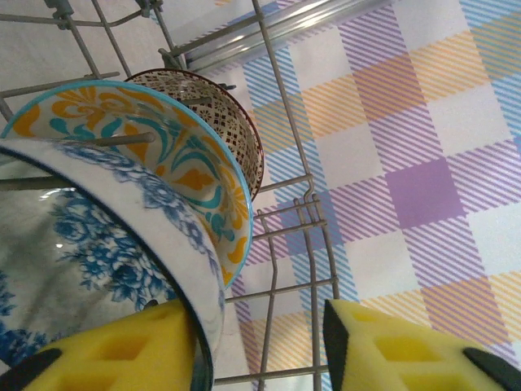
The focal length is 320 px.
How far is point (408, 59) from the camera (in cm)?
49.7
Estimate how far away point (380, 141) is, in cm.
49.8
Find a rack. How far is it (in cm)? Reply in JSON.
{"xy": [313, 243], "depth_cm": 51.1}
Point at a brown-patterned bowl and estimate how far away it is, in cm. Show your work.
Pixel: (224, 110)
Edges: (159, 68), (264, 166)
Size in pixels = sqrt((264 - 159)^2 + (166 - 68)^2) = 144 px
Actual size ≈ 9.1 cm
Distance from the camera = focal length * actual size / size in pixels = 320 * 9.1 / 144 = 20.2 cm
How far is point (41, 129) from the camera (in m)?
0.128
